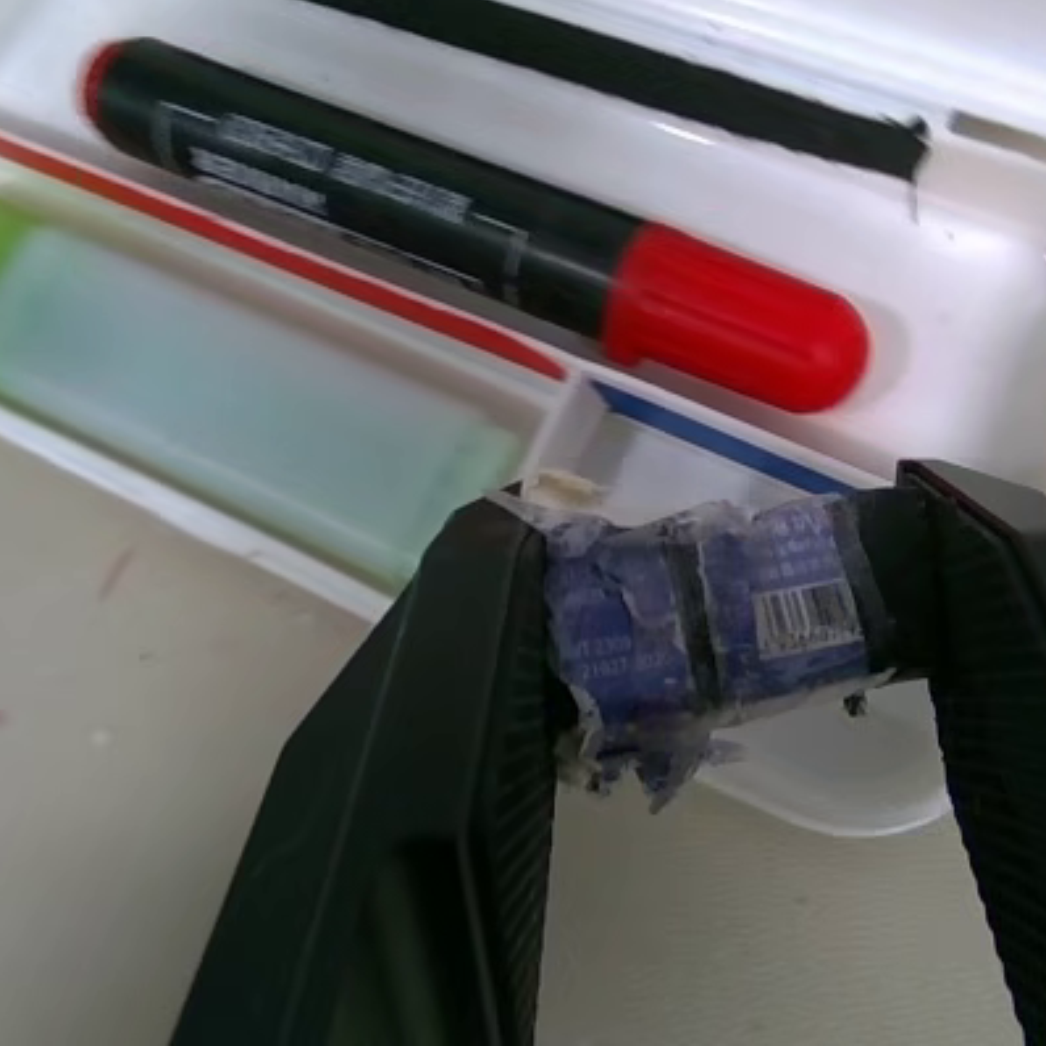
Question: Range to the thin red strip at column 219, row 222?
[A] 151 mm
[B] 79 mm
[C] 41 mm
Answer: A

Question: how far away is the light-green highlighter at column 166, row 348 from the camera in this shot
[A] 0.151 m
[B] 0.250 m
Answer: A

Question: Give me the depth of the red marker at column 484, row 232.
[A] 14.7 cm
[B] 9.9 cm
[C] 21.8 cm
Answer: A

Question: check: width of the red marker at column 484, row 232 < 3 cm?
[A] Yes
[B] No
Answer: A

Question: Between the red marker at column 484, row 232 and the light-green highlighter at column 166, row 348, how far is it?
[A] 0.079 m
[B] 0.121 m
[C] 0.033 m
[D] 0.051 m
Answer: D

